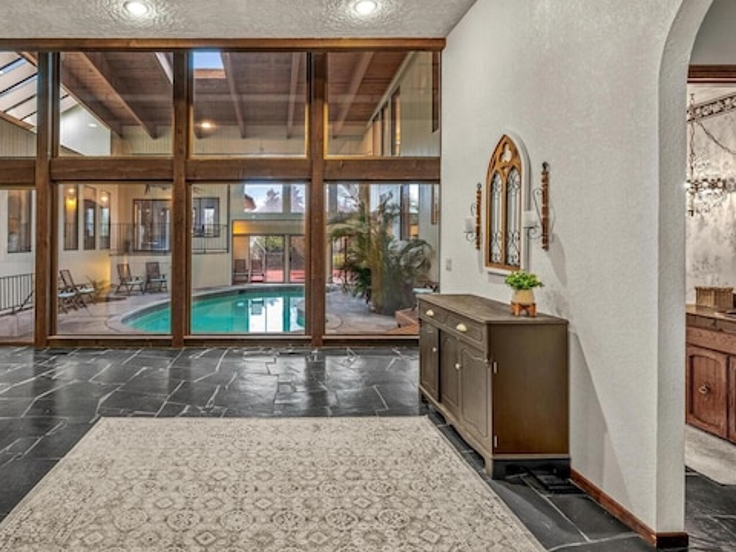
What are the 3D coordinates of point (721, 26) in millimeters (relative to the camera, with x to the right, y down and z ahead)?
(2001, -1423, 2952)

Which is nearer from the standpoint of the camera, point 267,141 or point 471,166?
point 471,166

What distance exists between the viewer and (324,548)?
2371 millimetres

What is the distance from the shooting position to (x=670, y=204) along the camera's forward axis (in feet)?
8.31

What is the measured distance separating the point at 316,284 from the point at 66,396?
335cm

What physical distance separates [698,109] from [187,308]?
621 centimetres

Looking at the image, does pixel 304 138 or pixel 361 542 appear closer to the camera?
pixel 361 542

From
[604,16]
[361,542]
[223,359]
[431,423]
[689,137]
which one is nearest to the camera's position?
[361,542]

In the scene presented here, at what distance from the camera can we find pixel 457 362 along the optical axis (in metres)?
3.72

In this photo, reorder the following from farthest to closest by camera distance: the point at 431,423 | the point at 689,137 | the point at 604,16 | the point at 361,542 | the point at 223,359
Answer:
the point at 223,359 > the point at 689,137 > the point at 431,423 > the point at 604,16 > the point at 361,542

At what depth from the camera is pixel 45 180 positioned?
626 centimetres

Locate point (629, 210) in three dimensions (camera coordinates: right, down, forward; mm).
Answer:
(1366, -346, 2709)

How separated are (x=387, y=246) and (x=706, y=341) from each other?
4.04 m

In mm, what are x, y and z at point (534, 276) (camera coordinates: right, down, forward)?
(1110, 2, 3424)

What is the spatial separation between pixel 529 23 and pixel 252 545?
383 cm

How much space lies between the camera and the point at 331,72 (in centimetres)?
678

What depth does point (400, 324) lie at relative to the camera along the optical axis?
23.6ft

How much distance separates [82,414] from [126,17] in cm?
376

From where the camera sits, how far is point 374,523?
102 inches

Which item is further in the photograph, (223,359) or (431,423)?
(223,359)

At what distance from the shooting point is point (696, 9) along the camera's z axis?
7.92ft

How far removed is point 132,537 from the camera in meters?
2.37

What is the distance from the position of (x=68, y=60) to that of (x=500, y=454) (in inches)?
281
